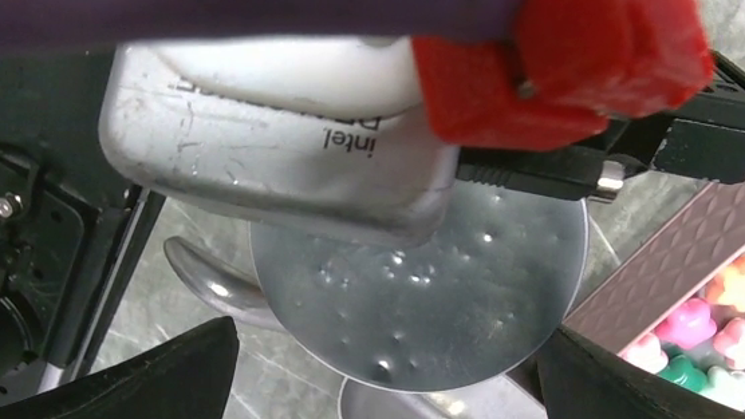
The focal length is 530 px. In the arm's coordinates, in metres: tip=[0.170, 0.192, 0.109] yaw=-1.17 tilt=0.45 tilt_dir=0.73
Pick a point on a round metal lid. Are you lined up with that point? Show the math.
Round metal lid: pixel (440, 316)
Where the gripper would land: (382, 333)
Offset right in the image ≈ 0.016 m
Offset up in the image ≈ 0.010 m
Image right, in the arm's axes = (cos(yaw), sin(yaw)) = (cos(-1.17), sin(-1.17)) = (0.390, -0.921)
Image up, in the arm's axes = (-sin(yaw), cos(yaw)) = (0.921, 0.390)
Move = offset right × image right + offset up × image up = 0.016 × (0.390, -0.921) + 0.010 × (0.921, 0.390) = (0.015, -0.011) m
Goal = tip + move = (0.170, 0.192) + (0.015, -0.011) = (0.185, 0.181) m
Distance to move = √(0.015² + (-0.011)²) = 0.019 m
Lined up (within 0.02 m)? 0.019 < 0.02, so yes
